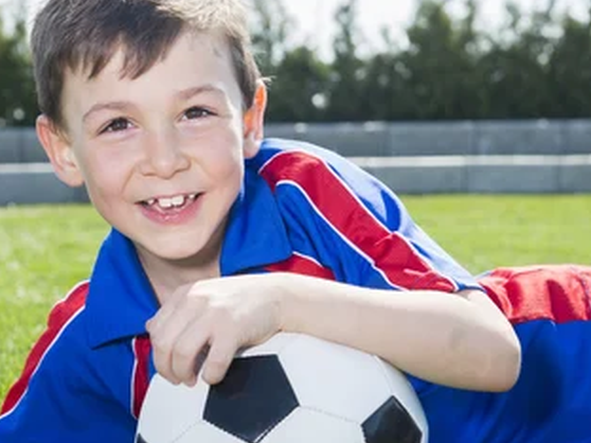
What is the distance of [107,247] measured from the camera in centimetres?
223

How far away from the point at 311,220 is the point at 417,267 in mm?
254

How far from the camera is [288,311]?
5.94 ft

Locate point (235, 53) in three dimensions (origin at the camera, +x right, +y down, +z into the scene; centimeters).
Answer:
(-12, -34, 217)

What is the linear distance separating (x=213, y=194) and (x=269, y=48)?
1899cm

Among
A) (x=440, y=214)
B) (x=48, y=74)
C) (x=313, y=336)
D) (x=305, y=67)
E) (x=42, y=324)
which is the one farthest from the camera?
(x=305, y=67)

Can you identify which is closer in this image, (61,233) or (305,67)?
(61,233)

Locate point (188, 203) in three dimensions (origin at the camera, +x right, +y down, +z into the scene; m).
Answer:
(-0.21, -0.04, 2.06)

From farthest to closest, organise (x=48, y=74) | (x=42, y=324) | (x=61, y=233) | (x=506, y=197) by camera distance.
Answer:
(x=506, y=197)
(x=61, y=233)
(x=42, y=324)
(x=48, y=74)

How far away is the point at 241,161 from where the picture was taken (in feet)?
6.82

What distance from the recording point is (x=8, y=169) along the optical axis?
47.6 feet

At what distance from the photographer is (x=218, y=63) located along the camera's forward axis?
2091 mm

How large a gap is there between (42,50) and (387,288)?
88 cm

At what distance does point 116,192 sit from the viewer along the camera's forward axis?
6.74 ft

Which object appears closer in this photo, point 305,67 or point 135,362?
point 135,362

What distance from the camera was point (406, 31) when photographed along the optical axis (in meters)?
20.8

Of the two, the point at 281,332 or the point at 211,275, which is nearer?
the point at 281,332

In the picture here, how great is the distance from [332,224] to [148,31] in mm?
521

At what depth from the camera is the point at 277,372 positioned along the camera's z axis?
5.94ft

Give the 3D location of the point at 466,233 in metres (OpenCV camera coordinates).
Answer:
(1.43, 0.10, 8.83)

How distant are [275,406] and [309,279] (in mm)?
233

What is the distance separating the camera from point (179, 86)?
2.00 meters

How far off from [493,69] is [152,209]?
19.4m
